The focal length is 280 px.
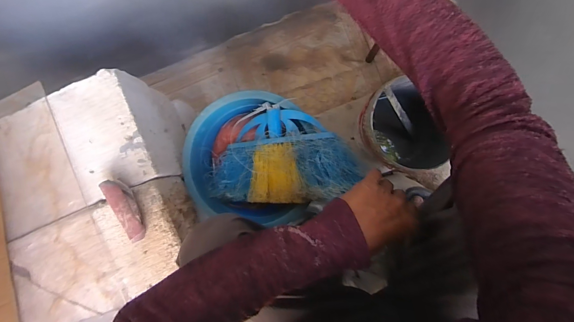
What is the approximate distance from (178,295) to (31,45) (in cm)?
69.5

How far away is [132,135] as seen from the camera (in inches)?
17.78

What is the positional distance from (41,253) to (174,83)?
58.6cm

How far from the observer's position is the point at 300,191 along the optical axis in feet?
1.453

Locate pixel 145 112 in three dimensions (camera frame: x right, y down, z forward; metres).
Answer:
(-0.256, -0.088, 0.498)

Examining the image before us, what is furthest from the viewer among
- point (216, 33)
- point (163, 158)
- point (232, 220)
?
point (216, 33)

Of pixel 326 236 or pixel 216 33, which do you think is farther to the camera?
pixel 216 33

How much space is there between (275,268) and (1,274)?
0.482 m

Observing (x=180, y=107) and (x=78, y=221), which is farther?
(x=180, y=107)

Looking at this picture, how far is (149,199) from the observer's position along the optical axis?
446 mm

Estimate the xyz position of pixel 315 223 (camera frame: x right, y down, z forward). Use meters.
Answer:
(0.028, 0.062, 0.278)

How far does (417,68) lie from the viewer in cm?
28.2

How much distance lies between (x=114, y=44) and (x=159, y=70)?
0.670 ft

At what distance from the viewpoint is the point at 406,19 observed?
0.891 feet

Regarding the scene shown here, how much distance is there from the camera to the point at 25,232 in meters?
0.467

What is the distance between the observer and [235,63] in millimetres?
843

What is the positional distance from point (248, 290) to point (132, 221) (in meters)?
0.252

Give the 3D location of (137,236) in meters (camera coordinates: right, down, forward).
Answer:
(-0.232, 0.118, 0.429)

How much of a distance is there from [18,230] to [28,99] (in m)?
0.222

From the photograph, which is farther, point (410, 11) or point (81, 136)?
point (81, 136)

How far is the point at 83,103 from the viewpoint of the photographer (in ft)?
1.494

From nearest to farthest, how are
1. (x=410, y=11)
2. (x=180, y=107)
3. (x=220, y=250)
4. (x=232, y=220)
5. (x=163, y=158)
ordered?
(x=410, y=11), (x=220, y=250), (x=232, y=220), (x=163, y=158), (x=180, y=107)

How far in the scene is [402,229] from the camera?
0.970 feet
